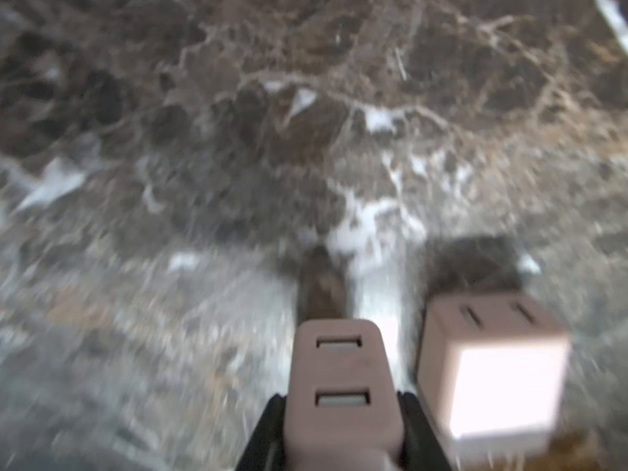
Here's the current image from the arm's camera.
Find how much deeper the spot at <508, 391> is than the spot at <435, 464> in this image.
1. 3.5 cm
2. 2.4 cm
Answer: 1. 3.5 cm
I'd like the distance from the camera to the spot at <36, 110>.
1. 9.7 cm
2. 15.7 cm
Answer: 1. 9.7 cm
When you look at this picture and think about how far things are from the camera, which would you say is nearer, the spot at <46, 65> or the spot at <90, 312>?
1. the spot at <90, 312>
2. the spot at <46, 65>
Answer: 2. the spot at <46, 65>
What's the distance to the spot at <396, 198> from the camera position?
1. 6.9 cm
2. 17.7 cm
3. 11.0 cm
Answer: 3. 11.0 cm
How far back from the lens is the spot at <15, 224>?
1. 7.7 cm
2. 10.9 cm
3. 3.8 cm
4. 5.4 cm
Answer: 2. 10.9 cm
